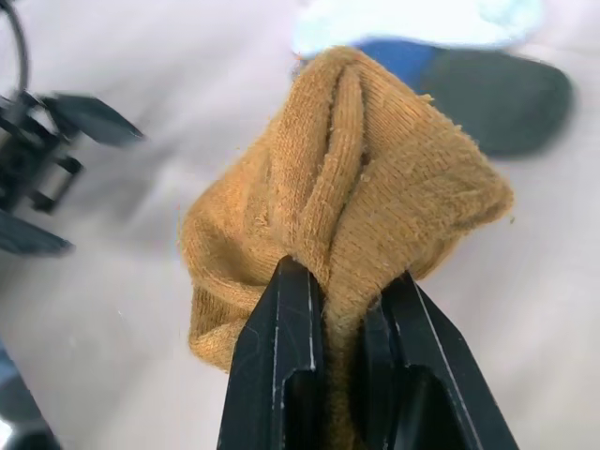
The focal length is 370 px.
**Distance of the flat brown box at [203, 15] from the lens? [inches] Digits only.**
not visible

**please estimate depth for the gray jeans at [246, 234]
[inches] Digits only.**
no gray jeans in this image

**Find the mustard sock and give the pixel.**
[347, 187]

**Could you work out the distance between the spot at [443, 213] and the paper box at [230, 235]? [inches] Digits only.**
paper box not visible

